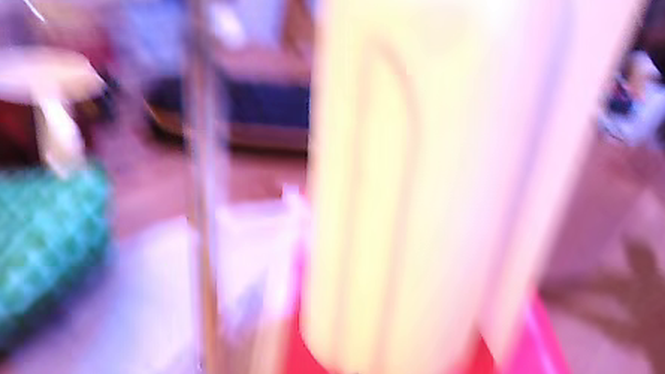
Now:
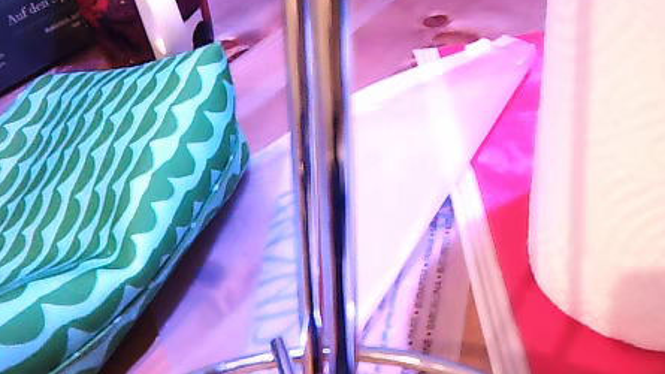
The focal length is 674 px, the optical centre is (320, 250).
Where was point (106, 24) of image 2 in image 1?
[7, 136]
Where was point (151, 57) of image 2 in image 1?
[38, 165]
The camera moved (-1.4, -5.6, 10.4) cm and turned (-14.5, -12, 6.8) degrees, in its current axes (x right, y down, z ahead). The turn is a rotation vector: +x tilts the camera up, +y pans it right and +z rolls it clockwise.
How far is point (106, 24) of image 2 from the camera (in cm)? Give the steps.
Match in image 1: (7, 136)
Lens distortion: small
Corrected for the turn = (7, 136) rotated by (14.5, 12, -6.8) degrees = (130, -5)
Shift in y = -5 − 24 = -29 px
Pixels from centre = -5 − 250 = -255 px
Depth = (focal length × move down − pixels from centre × move ahead) / shift = (674 × (-5.6) − (-255) × 10.4) / (-29) = (-3774.4 − (-2652)) / (-29) = -1122.4 / (-29) = 38.7 cm
